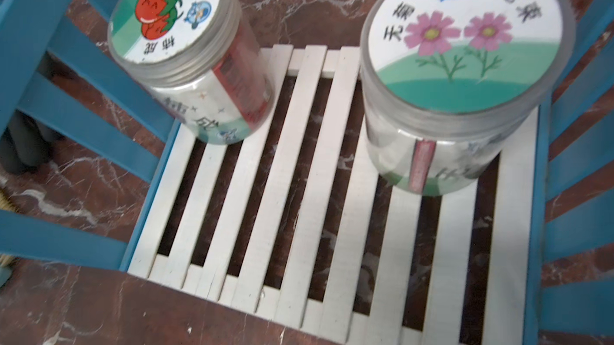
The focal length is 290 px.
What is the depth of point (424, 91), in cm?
12.4
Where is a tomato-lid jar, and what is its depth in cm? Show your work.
Position in the image: (182, 41)
Edge pixels: (155, 96), (241, 8)
Size in the image = sqrt((241 - 155)**2 + (96 - 8)**2) = 123 px
Actual size ~ 7.4 cm
Depth = focal length * actual size / size in the image = 290 * 7.4 / 123 = 17.4 cm
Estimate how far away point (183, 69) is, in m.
0.169
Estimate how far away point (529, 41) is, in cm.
11.8
